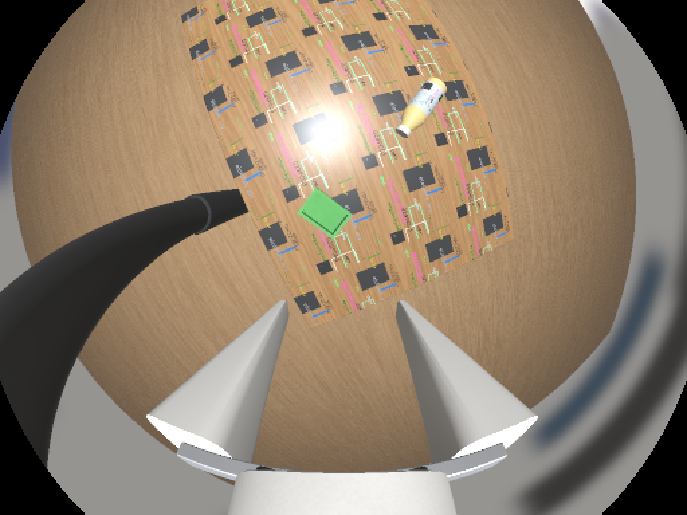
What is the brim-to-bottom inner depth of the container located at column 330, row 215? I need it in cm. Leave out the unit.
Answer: 2.2
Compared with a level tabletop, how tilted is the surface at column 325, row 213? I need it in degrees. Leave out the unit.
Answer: 0
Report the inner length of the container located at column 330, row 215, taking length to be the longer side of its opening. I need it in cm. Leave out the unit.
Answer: 7.7
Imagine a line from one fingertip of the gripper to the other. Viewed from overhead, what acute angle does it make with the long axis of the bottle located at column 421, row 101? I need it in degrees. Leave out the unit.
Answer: 57
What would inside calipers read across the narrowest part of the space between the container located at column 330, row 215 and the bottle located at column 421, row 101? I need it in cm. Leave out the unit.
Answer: 19.3
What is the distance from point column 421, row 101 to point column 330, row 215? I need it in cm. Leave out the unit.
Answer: 30.4
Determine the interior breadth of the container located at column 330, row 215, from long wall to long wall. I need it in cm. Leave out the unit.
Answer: 5.0
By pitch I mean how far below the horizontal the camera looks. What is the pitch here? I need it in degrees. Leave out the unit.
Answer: 71
